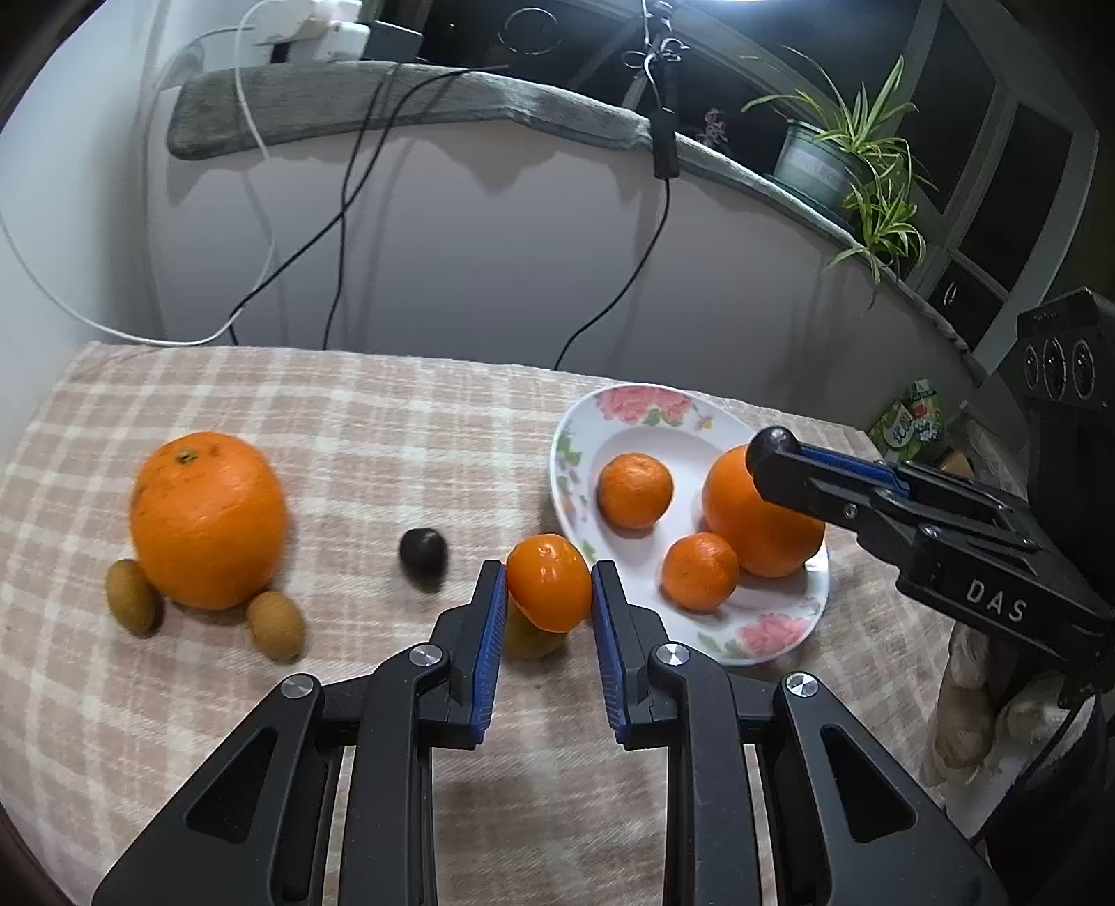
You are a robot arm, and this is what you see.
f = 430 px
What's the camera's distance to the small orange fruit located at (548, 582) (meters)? 0.111
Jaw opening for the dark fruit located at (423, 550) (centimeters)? 2.0
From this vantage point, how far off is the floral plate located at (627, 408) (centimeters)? 25.7
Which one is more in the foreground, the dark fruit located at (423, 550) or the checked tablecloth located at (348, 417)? dark fruit
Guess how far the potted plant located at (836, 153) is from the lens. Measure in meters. 0.342
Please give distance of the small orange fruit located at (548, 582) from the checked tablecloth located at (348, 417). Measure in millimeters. 167
